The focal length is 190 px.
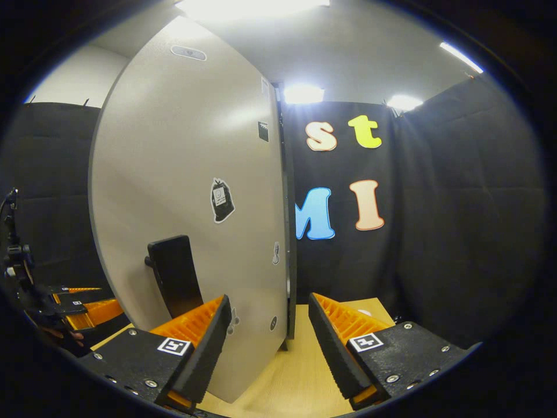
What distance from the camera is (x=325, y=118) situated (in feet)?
3.569

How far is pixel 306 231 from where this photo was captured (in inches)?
37.70

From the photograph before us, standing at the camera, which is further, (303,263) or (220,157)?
(303,263)

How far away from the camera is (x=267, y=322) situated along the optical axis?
1.020 feet

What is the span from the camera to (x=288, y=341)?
1.688 ft

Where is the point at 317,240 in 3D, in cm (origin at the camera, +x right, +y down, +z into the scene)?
(20.4, 18.3, 94.5)

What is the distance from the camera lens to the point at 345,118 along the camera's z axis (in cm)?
106.7

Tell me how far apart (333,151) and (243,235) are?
971mm

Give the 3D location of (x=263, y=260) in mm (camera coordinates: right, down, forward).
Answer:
(-24, 101, 304)

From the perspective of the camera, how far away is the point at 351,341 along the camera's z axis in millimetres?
64

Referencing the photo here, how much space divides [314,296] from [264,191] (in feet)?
0.742

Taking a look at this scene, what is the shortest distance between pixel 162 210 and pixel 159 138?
0.072 m

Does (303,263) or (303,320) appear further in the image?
(303,263)

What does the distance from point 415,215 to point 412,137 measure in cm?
53.9

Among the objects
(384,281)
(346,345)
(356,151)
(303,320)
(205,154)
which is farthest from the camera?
(356,151)

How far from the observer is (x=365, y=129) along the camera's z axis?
1.028 meters

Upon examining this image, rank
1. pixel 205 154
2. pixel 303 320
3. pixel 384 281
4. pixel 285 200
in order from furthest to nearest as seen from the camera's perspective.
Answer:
pixel 384 281 → pixel 303 320 → pixel 285 200 → pixel 205 154

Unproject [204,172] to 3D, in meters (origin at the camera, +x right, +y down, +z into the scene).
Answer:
(-0.078, -0.044, 0.183)

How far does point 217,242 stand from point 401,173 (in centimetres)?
112.5

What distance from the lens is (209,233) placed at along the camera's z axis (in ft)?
0.612

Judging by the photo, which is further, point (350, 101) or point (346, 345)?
point (350, 101)

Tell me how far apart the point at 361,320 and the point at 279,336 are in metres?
0.412

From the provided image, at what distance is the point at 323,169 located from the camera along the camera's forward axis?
3.340 feet
